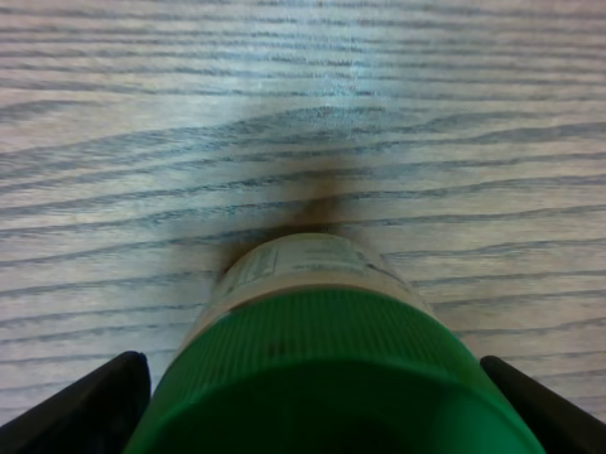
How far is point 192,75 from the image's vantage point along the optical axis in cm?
12.4

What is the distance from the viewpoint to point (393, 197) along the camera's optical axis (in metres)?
0.13

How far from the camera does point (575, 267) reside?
0.442ft

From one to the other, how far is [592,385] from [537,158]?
0.277 feet

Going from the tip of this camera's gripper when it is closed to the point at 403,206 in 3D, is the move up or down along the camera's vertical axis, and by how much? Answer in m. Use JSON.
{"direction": "up", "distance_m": 0.041}

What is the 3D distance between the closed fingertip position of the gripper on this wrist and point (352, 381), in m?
0.04

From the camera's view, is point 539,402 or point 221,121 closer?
point 539,402

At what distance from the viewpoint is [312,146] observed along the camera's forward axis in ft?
0.42

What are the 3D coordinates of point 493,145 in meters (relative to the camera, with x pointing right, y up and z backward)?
(0.061, 0.026, -0.128)

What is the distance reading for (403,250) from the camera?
5.24 inches

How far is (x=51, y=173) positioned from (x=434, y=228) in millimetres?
122

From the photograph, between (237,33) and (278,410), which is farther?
(237,33)

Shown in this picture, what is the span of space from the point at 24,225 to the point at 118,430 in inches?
3.15

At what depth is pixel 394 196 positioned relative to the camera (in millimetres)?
130

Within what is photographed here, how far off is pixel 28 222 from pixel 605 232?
187mm

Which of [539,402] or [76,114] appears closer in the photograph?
[539,402]

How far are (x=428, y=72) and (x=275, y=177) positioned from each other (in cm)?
5.7

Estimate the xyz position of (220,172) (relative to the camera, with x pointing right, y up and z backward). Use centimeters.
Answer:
(-2.6, 1.7, -12.8)

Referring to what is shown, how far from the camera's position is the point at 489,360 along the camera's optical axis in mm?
89

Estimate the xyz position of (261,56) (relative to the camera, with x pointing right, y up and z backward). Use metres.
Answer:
(-0.012, 0.051, -0.123)

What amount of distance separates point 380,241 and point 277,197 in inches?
1.43

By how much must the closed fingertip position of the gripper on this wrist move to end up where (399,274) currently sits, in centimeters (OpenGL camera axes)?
(2.9, 1.9, -3.9)

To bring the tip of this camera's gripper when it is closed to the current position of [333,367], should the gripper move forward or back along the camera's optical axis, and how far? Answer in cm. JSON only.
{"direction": "back", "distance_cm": 3.9}

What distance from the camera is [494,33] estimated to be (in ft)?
0.40

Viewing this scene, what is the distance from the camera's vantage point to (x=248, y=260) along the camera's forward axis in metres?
0.12
